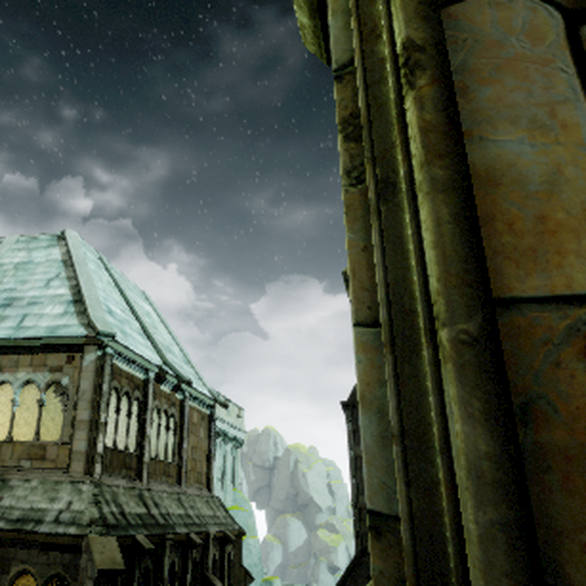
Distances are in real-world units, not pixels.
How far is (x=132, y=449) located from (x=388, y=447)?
71.4 ft

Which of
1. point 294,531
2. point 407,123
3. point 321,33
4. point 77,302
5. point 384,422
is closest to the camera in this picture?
point 384,422

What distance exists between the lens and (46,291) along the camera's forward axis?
21.8m

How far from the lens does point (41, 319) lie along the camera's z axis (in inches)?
801

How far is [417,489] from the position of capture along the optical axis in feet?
4.42

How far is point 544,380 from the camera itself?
1.30 metres

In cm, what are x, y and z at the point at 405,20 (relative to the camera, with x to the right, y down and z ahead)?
(27, -68, 152)

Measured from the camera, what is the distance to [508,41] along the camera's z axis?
1536 mm

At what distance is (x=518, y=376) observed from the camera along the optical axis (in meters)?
1.31

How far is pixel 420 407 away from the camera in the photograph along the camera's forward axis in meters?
1.38

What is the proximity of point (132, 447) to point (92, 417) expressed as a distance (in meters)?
3.80

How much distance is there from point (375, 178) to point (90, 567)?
1656cm

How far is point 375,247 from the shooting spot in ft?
4.94

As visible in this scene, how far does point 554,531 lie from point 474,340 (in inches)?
13.1

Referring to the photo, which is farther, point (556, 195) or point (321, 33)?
point (321, 33)

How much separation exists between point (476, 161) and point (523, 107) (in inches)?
6.8

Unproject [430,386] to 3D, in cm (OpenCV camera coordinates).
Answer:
(26, 17, 132)

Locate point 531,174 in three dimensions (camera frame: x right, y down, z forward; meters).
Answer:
(0.50, -0.27, 1.42)

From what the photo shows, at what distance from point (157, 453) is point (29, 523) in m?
7.38

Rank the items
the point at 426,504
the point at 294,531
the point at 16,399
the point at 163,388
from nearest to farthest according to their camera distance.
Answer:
the point at 426,504 < the point at 16,399 < the point at 163,388 < the point at 294,531

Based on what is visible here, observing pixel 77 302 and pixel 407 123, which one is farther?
pixel 77 302

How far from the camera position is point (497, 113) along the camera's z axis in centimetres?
148

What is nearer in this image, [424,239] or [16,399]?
[424,239]
